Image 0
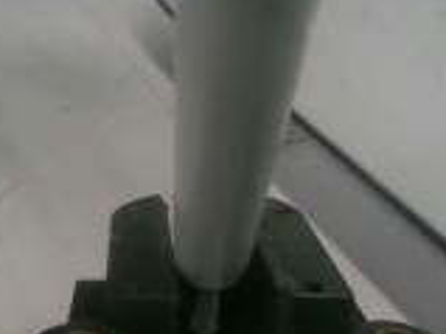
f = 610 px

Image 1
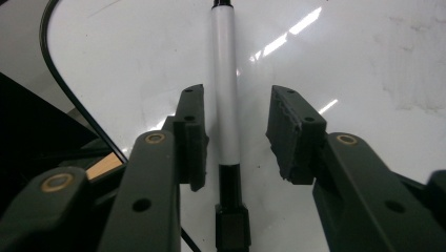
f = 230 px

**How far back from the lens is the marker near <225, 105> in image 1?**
It's roughly 9.8 cm from the lens.

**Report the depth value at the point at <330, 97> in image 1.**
Looks like 11.7 cm.

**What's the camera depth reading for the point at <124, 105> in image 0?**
The camera is 29.0 cm from the point at <124, 105> in image 0.

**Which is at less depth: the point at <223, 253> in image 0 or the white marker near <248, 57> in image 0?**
Pretty sure it's the white marker near <248, 57> in image 0.

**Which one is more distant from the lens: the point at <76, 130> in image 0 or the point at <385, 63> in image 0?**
The point at <76, 130> in image 0 is farther.

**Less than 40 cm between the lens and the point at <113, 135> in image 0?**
yes

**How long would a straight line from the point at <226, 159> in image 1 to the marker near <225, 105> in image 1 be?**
I'd say 2.3 cm.

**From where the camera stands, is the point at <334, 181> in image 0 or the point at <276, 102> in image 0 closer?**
The nearer one is the point at <276, 102> in image 0.

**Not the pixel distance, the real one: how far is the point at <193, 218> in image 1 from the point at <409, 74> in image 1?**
My estimate is 13.5 cm.

